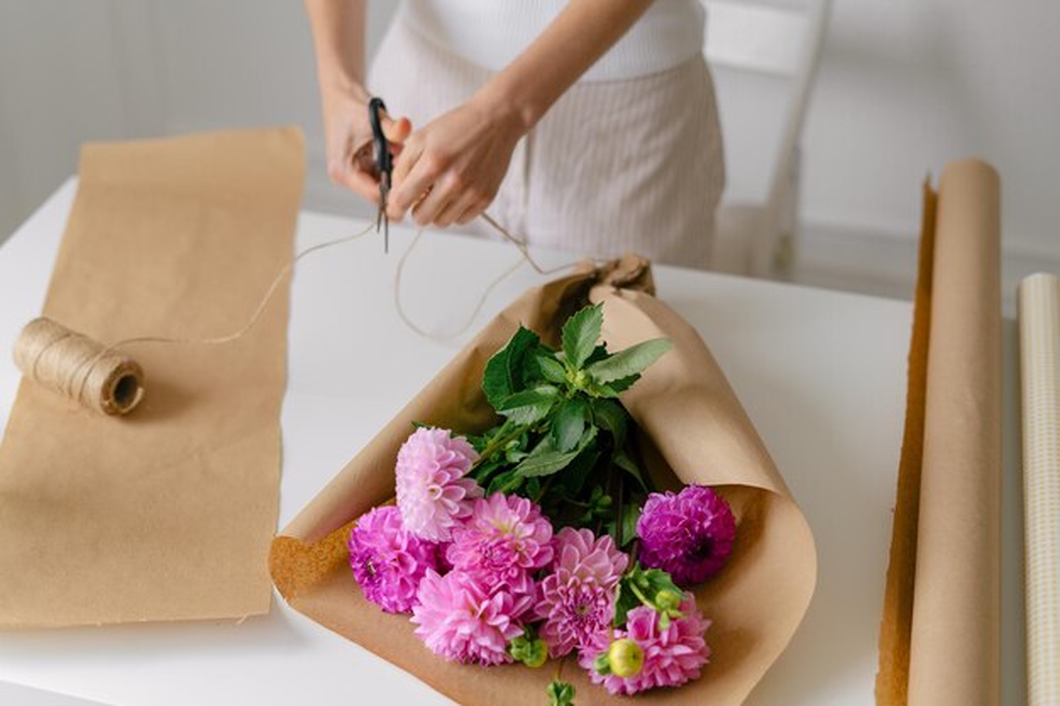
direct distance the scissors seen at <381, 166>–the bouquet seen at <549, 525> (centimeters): 41
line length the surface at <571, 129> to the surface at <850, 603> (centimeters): 64
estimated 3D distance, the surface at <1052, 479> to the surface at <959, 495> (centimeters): 9
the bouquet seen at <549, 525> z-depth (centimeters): 145
